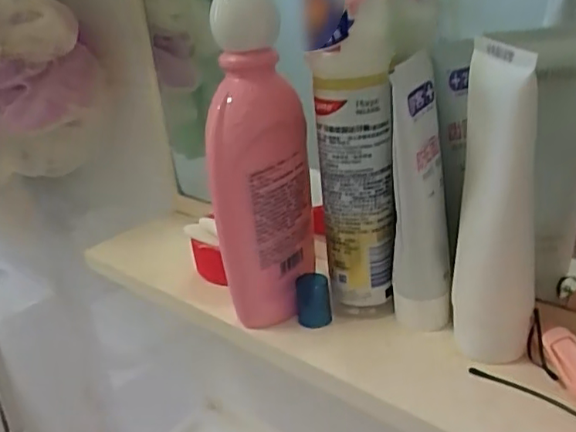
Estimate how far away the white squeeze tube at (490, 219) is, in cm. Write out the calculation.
Endpoints: (494, 39), (490, 364)
Actual size: about 15.3 cm
Size in the image = sqrt((494 - 490)^2 + (364 - 39)^2) = 325 px
Focal length: about 600 px
Distance from the camera = focal length * actual size / size in the image = 600 * 15.3 / 325 = 28.2 cm
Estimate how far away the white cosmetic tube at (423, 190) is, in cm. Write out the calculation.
Endpoints: (418, 53), (421, 329)
Actual size: about 14.0 cm
Size in the image = sqrt((421 - 418)^2 + (329 - 53)^2) = 276 px
Distance from the camera = focal length * actual size / size in the image = 600 * 14.0 / 276 = 30.4 cm
